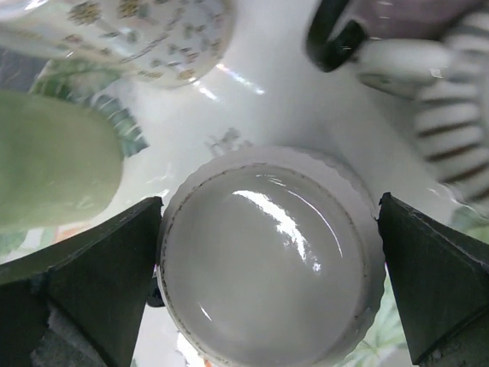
If the robot grabbed at the view's centre and missed the mug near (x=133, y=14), on which side of the mug did that attempt land, left or right?
[A] left
[B] right
Answer:
[B]
A card covers exactly one half of the image, right or left. Which half must it be if the mug is showing?
[A] left
[B] right
Answer:
[B]
